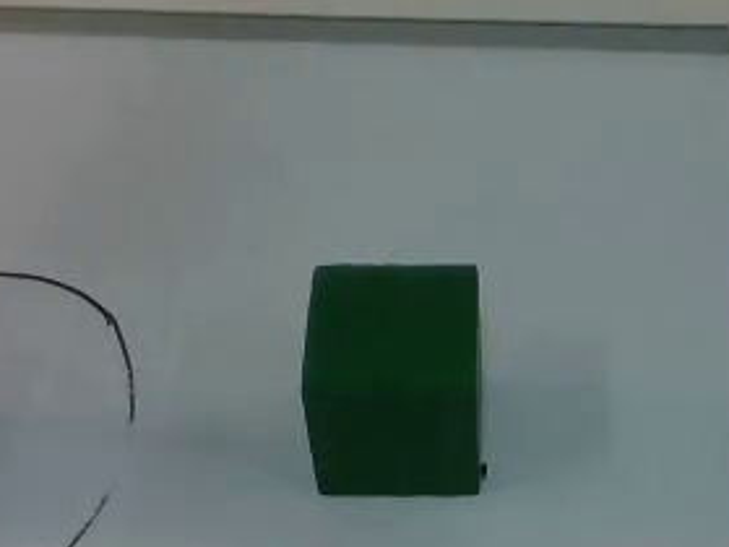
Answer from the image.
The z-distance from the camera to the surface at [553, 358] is 50.0 cm.
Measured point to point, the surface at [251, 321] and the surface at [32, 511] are 9.5 cm apart.
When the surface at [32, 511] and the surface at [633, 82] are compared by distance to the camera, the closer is the surface at [32, 511].
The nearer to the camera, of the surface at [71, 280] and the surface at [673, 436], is the surface at [673, 436].
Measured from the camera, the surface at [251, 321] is 52.6 cm away.
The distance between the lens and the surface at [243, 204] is 56.8 cm.
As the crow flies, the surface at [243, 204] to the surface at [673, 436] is 18.0 cm.
